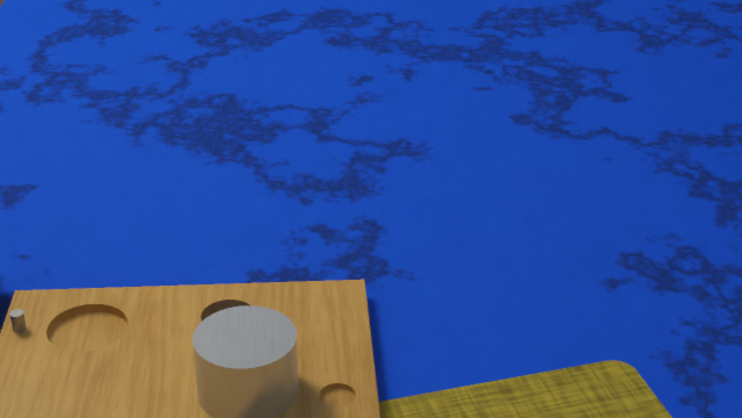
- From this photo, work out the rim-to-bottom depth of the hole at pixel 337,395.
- 3mm
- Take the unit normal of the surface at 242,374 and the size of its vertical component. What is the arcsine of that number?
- 2 degrees
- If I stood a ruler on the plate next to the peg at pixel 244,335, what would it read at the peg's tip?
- 34mm
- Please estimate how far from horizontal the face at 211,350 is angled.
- 0 degrees
